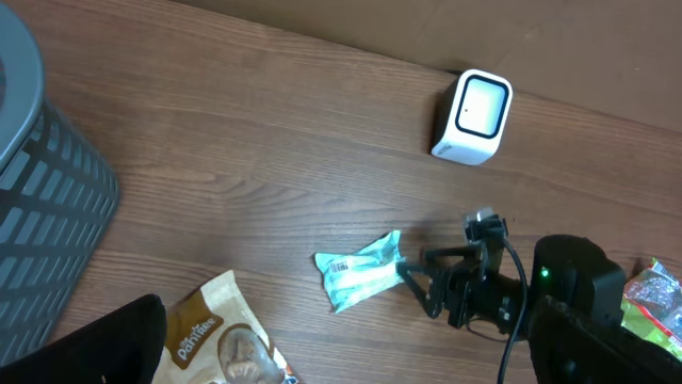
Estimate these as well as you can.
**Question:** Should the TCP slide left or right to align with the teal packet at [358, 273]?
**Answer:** The teal packet at [358, 273]? right.

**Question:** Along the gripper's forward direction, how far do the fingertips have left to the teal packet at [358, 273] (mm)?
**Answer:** Looks like 318 millimeters.

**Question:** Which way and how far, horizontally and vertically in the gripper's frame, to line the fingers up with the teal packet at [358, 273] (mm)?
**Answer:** The gripper should go 20 millimeters right and 243 millimeters down.

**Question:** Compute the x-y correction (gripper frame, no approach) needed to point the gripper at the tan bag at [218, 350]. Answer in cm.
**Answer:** In the gripper's frame, pointing the fingers straight at the tan bag at [218, 350] calls for a shift of 14.7 centimeters left and 27.0 centimeters down.

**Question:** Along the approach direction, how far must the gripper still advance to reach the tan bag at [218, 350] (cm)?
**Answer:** Roughly 21.0 centimeters.

